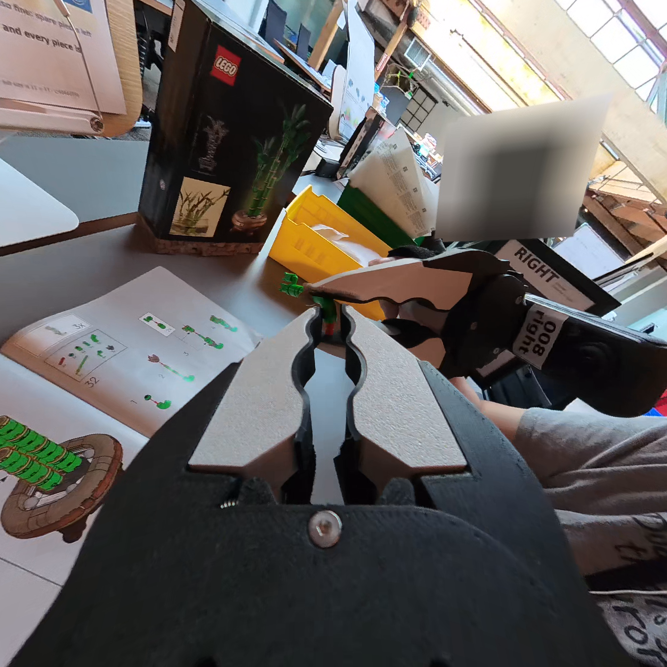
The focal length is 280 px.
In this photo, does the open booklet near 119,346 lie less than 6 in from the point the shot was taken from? no
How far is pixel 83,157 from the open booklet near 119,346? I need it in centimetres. 35.0 cm
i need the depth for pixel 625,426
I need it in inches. 12.4 in
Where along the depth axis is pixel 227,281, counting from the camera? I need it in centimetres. 44.1 cm
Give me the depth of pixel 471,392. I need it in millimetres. 388 mm
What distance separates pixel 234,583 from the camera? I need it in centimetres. 4.4 cm
